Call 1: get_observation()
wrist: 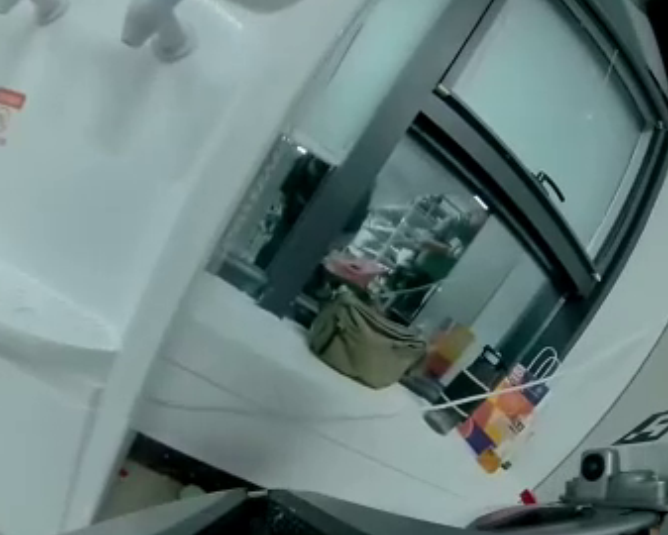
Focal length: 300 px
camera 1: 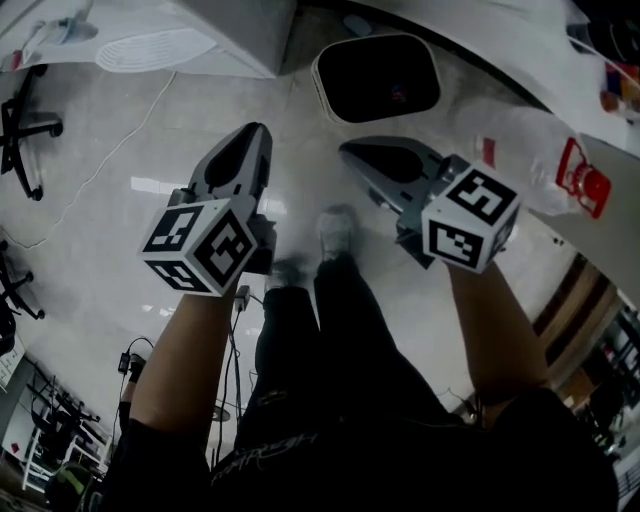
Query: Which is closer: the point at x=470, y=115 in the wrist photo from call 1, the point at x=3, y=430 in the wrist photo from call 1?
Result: The point at x=3, y=430 in the wrist photo from call 1
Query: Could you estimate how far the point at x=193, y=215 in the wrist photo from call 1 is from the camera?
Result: Roughly 15.8 cm
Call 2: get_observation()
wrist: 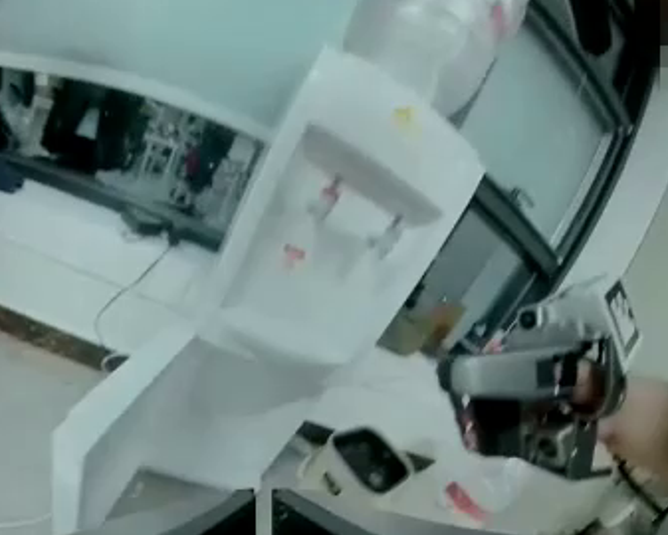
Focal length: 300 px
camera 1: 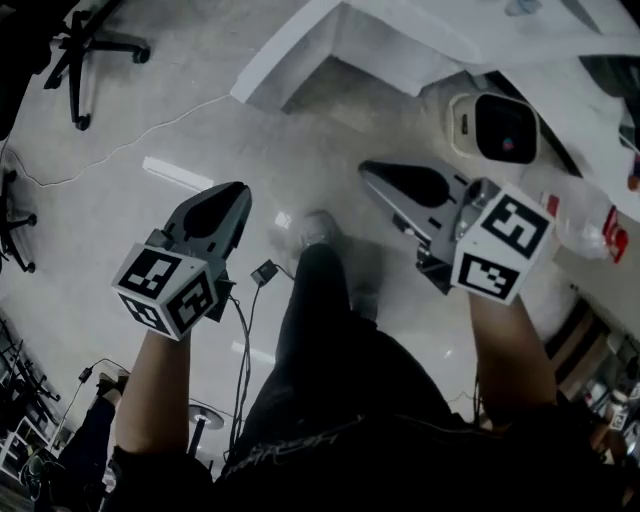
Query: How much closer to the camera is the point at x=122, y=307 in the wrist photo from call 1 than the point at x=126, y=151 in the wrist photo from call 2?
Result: 71.5 cm
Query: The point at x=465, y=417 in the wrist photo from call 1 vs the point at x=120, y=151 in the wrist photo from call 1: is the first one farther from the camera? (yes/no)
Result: Yes
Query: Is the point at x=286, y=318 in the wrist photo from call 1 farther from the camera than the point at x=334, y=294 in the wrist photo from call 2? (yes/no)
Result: Yes
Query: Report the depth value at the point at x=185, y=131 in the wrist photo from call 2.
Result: Roughly 91.6 cm
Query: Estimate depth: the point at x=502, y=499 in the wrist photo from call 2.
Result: Roughly 68.6 cm
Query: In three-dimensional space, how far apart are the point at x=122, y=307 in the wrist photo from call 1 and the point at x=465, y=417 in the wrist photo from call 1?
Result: Roughly 80.4 cm
